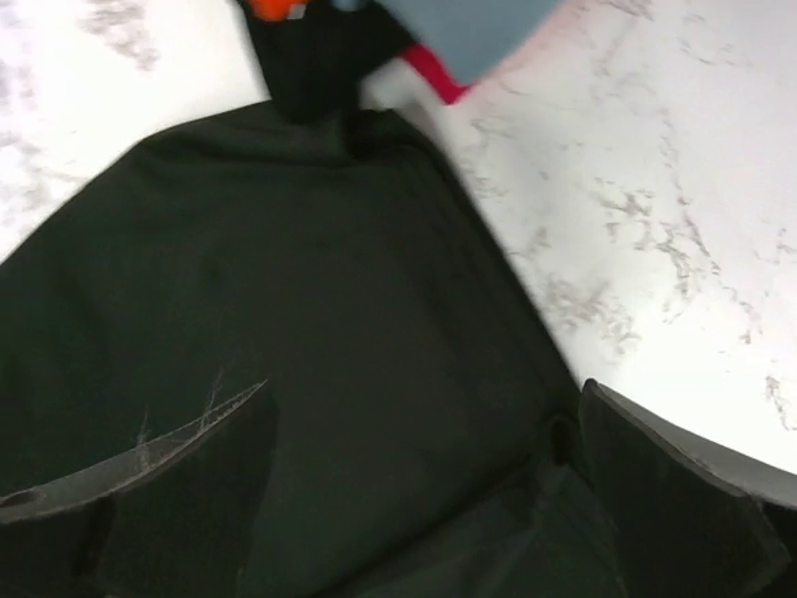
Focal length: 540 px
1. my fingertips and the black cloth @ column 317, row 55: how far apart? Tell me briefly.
Approximately 5.6 inches.
